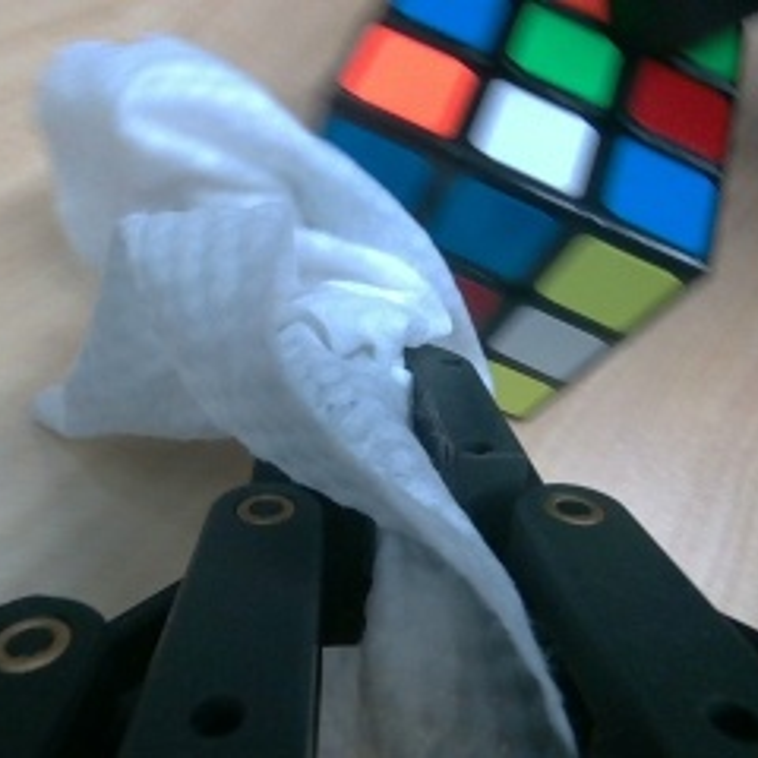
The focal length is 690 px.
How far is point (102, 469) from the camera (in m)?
0.117
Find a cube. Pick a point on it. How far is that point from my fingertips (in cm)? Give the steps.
Where the fingertips would meet: pixel (378, 418), depth ~ 11.2 cm
Cube: pixel (566, 143), depth ~ 9.2 cm
Forward = object depth - fingertip depth = 9.2 - 11.2 = -2.0 cm
Right of the fingertips ~ 2.4 cm
Down from the fingertips ~ -3.8 cm
Total distance = sqrt(forward**2 + right**2 + down**2) = sqrt((-2.0)**2 + 2.4**2 + (-3.8)**2) = 4.9 cm
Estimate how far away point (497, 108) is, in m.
0.093
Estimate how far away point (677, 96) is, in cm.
9.8
